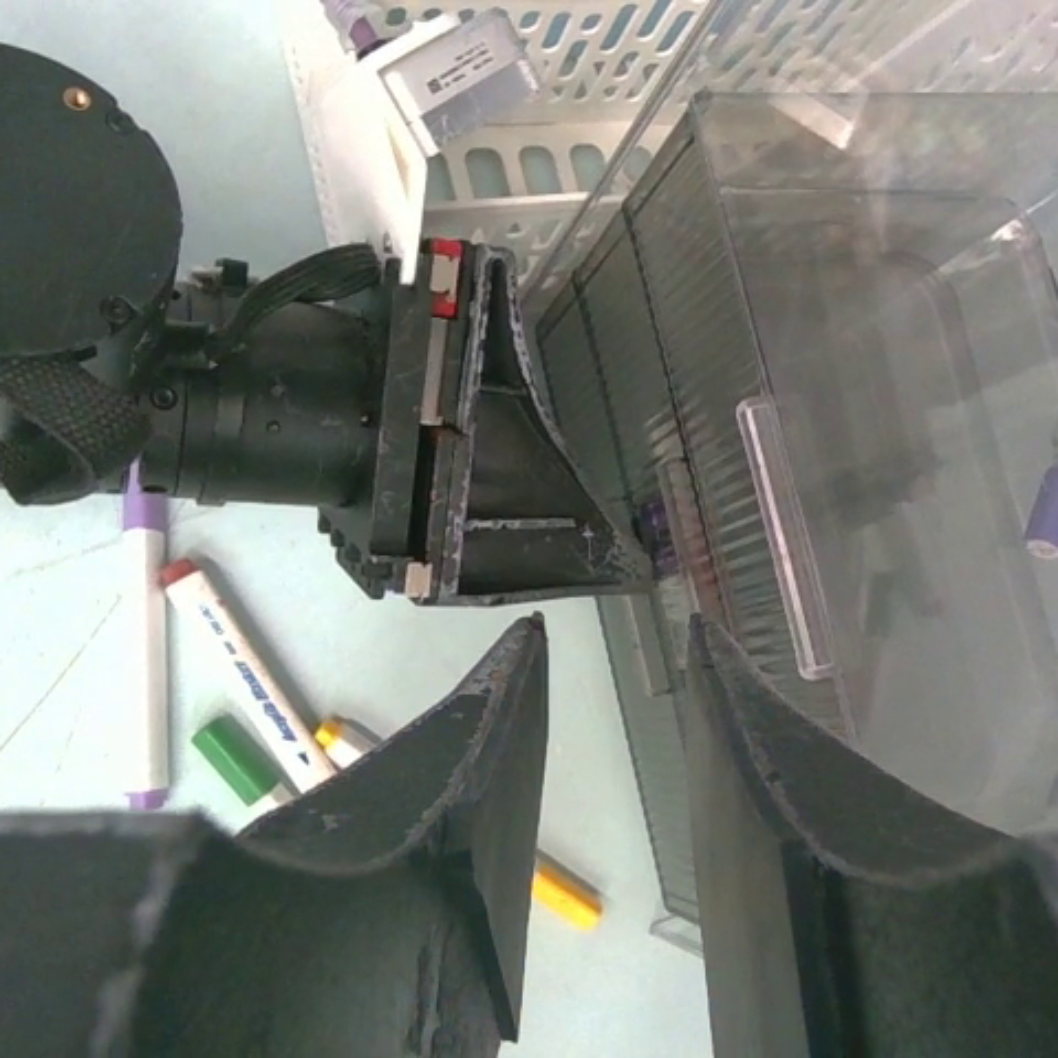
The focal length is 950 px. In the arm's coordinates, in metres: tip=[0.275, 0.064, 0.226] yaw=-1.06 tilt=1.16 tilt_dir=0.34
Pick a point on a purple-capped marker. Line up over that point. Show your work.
Purple-capped marker: pixel (153, 732)
Going straight down, the gripper lands at: (409, 705)
Error right in the image ≈ -0.083 m
Error up in the image ≈ -0.011 m
Image right, in the arm's axes = (cos(yaw), sin(yaw)) = (cos(-1.06), sin(-1.06)) = (0.489, -0.872)
Image up, in the arm's axes = (-sin(yaw), cos(yaw)) = (0.872, 0.489)
Move = error right · image right + error up · image up = -0.083 · (0.489, -0.872) + (-0.011) · (0.872, 0.489) = (-0.050, 0.067) m
Goal = tip + move = (0.275, 0.064) + (-0.050, 0.067) = (0.225, 0.131) m
Distance to move = √((-0.050)² + 0.067²) = 0.084 m
Already lined up (within 0.02 m)? 0.084 ≥ 0.02, so no
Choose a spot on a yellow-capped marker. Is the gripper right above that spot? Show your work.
Yellow-capped marker: pixel (567, 898)
Going straight down, the gripper lands at: (409, 705)
Error right in the image ≈ 0.059 m
Error up in the image ≈ -0.069 m
Image right, in the arm's axes = (cos(yaw), sin(yaw)) = (cos(-1.06), sin(-1.06)) = (0.489, -0.872)
Image up, in the arm's axes = (-sin(yaw), cos(yaw)) = (0.872, 0.489)
Move = error right · image right + error up · image up = 0.059 · (0.489, -0.872) + (-0.069) · (0.872, 0.489) = (-0.031, -0.085) m
Goal = tip + move = (0.275, 0.064) + (-0.031, -0.085) = (0.244, -0.021) m
Distance to move = √((-0.031)² + (-0.085)²) = 0.090 m
Lined up (within 0.02 m)? 0.090 ≥ 0.02, so no
